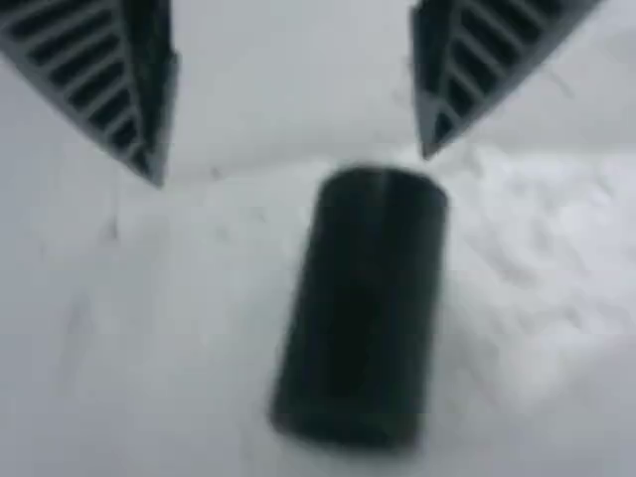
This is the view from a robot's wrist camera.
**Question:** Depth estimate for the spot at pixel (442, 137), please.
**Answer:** 11 cm

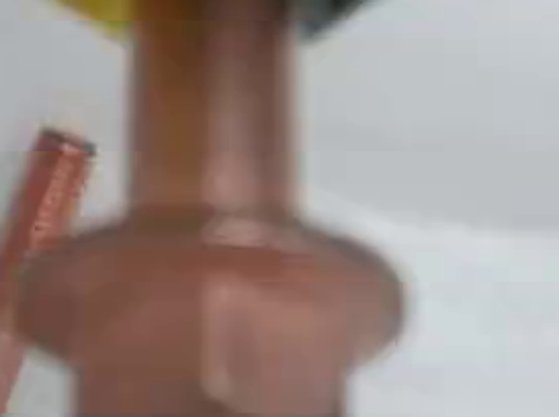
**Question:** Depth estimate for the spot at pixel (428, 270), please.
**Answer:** 27 cm

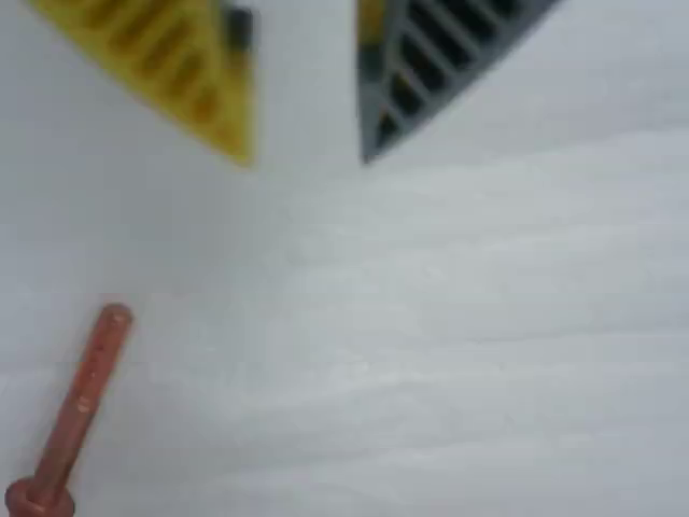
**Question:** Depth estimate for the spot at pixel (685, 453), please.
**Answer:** 21 cm

